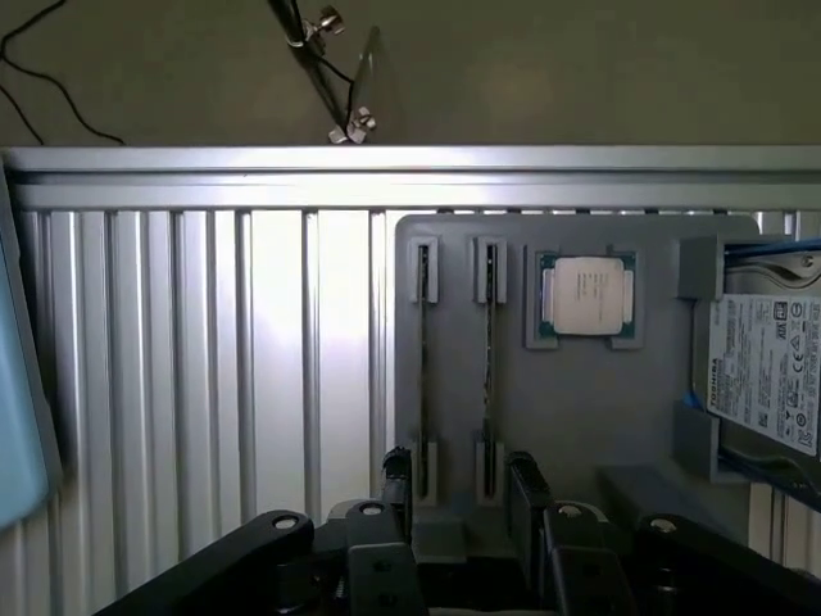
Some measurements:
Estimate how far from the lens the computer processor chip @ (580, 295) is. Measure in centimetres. 27.2 centimeters from the camera.
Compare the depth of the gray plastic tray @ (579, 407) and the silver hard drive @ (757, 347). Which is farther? That would be the gray plastic tray.
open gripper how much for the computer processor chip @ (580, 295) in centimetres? Maybe 5.0 centimeters.
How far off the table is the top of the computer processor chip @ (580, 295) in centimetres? Its top is 2.4 centimeters up.
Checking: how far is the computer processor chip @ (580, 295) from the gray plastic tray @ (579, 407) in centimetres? About 6.5 centimeters.
